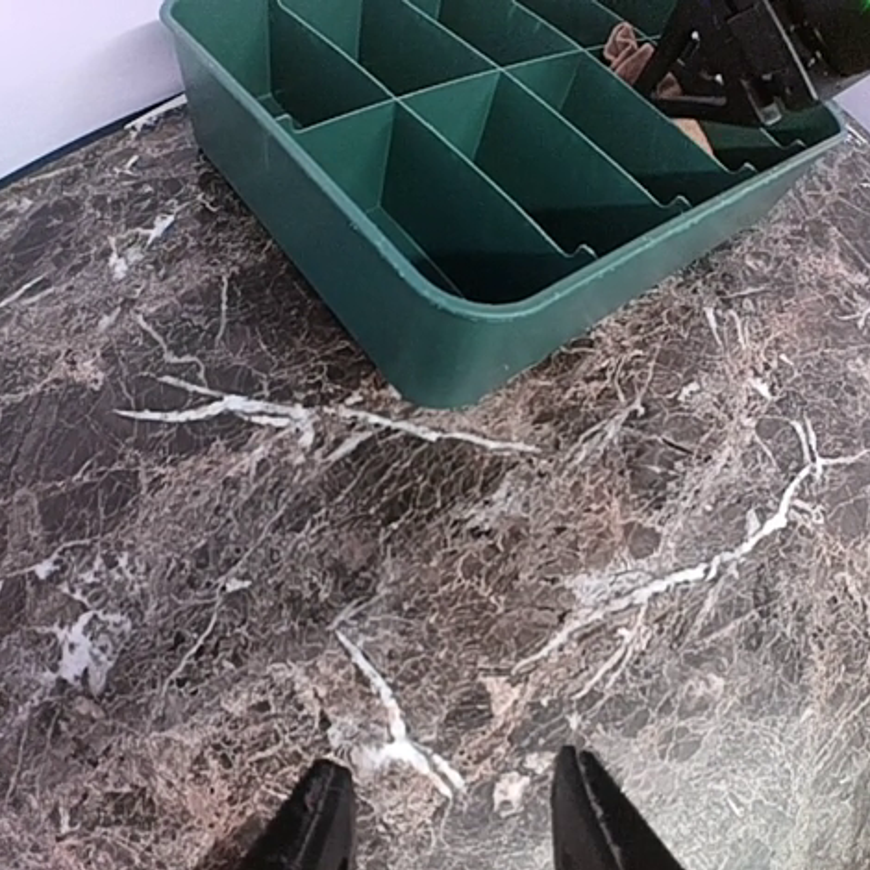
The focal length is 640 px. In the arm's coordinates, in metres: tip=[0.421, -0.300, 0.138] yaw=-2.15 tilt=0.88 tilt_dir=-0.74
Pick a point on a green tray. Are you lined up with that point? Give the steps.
Green tray: at (445, 158)
Going straight down, the gripper lands at: (383, 755)
Offset right in the picture ≈ 0.012 m
Offset up in the picture ≈ 0.208 m
Picture right, in the arm's axes = (cos(yaw), sin(yaw)) = (cos(-2.15), sin(-2.15)) = (-0.547, -0.837)
Picture up, in the arm's axes = (-sin(yaw), cos(yaw)) = (0.837, -0.547)
Move = offset right × picture right + offset up × picture up = 0.012 × (-0.547, -0.837) + 0.208 × (0.837, -0.547) = (0.168, -0.124) m
Goal = tip + move = (0.421, -0.300) + (0.168, -0.124) = (0.589, -0.424) m
Distance to move = √(0.168² + (-0.124)²) = 0.209 m
Lined up (within 0.02 m)? 0.209 ≥ 0.02, so no
